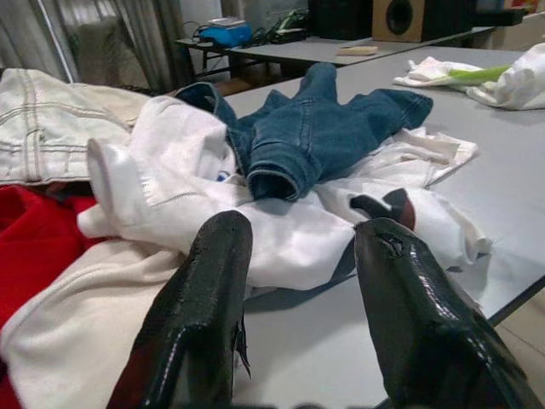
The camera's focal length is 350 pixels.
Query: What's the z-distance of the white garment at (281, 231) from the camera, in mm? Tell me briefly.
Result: The white garment at (281, 231) sits 232 mm from the camera.
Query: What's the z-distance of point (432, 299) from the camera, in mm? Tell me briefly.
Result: Point (432, 299) sits 63 mm from the camera.
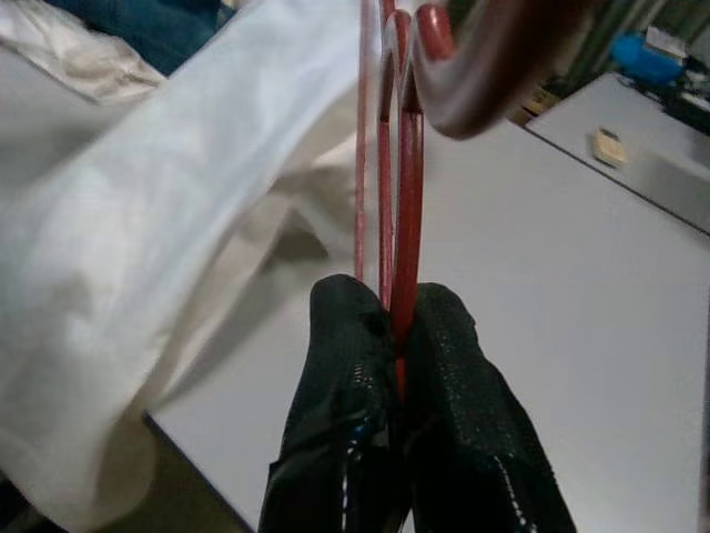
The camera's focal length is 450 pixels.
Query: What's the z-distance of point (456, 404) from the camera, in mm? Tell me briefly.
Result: Point (456, 404) sits 60 mm from the camera.
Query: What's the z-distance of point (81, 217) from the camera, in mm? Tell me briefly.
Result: Point (81, 217) sits 253 mm from the camera.
